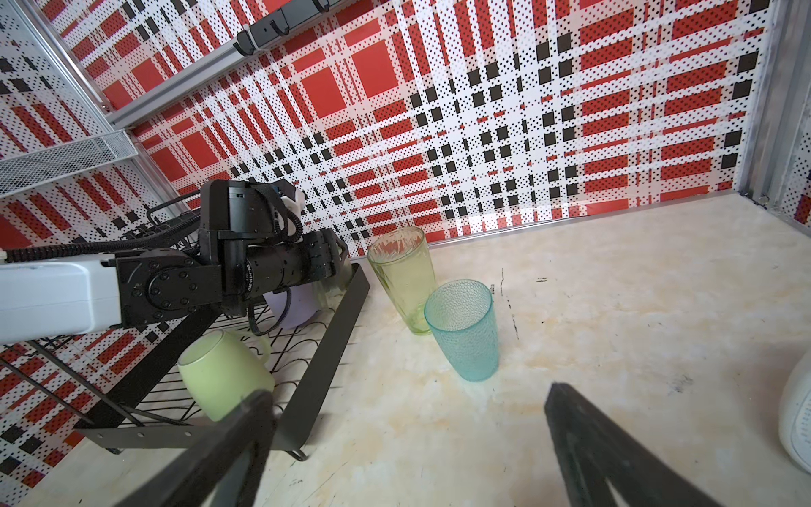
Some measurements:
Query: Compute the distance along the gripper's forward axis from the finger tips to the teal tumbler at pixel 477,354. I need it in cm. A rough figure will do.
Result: 17 cm
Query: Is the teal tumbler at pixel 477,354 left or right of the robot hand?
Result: right
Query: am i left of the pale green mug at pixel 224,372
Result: no
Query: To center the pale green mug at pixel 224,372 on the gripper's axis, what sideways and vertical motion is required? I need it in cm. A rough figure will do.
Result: left 24 cm / down 20 cm
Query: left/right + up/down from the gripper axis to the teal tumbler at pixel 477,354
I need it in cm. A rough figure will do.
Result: right 7 cm / down 15 cm
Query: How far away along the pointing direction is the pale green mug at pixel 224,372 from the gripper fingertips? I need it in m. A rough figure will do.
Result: 0.19 m
